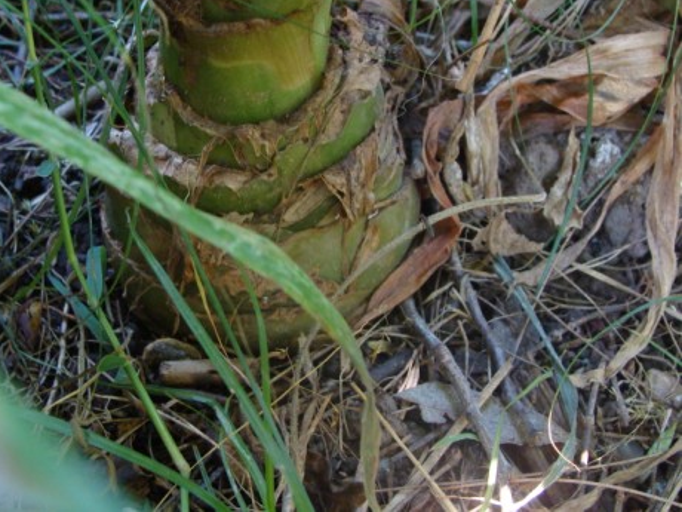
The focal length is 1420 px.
[request] Judging by depth only, is pixel (329,180) nearer to the viewer than pixel (620,177)?
[reply] Yes
[request] How far into the scene is the dead twig at (458,388), counting from the camera? (in millimetres)
[reply] About 514 mm
[request] What distance is pixel (549,361) from the camera at? (in millimetres)
[reply] About 536 mm
